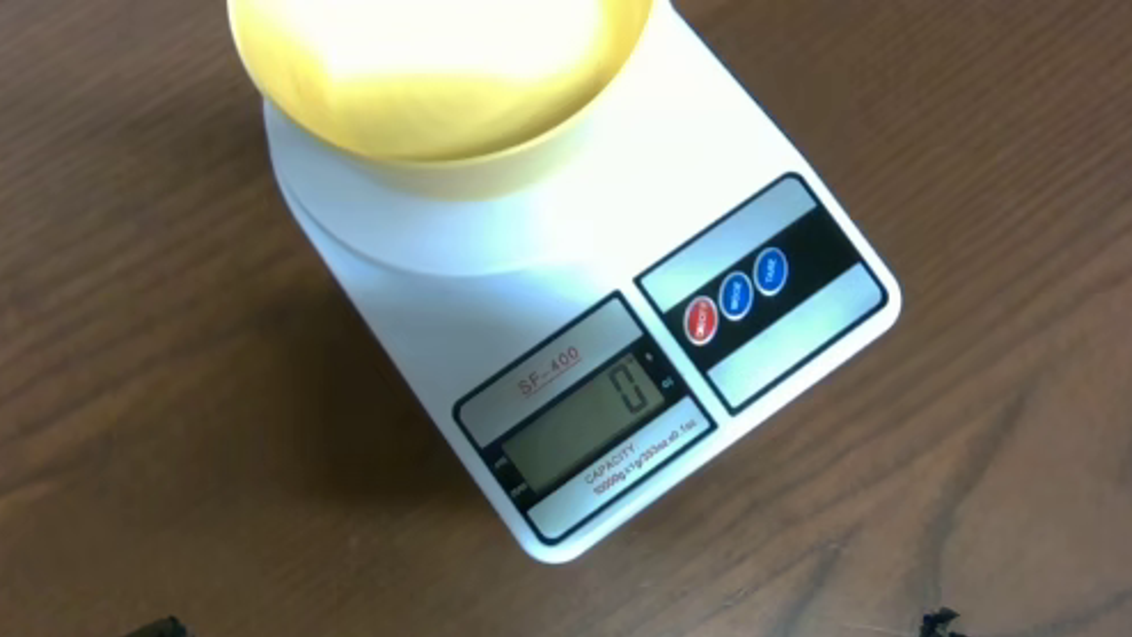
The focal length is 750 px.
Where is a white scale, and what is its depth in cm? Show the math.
Position in the image: (610, 310)
Edges: (389, 355), (748, 96)
Apparent span = √((748 - 389)² + (355 - 96)²) = 443 px
Actual span ≈ 15.0 cm
Distance = focal length · actual span / apparent span = 750 · 15.0 / 443 = 25.4 cm
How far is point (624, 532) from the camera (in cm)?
25.0
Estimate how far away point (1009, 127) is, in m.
0.271
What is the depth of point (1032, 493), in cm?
24.6
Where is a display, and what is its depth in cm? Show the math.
Position in the image: (615, 402)
Edges: (518, 469), (649, 376)
Apparent span = √((649 - 518)² + (469 - 376)²) = 161 px
Actual span ≈ 5.2 cm
Distance = focal length · actual span / apparent span = 750 · 5.2 / 161 = 24.2 cm
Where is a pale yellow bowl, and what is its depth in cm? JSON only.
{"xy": [443, 88], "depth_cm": 23.8}
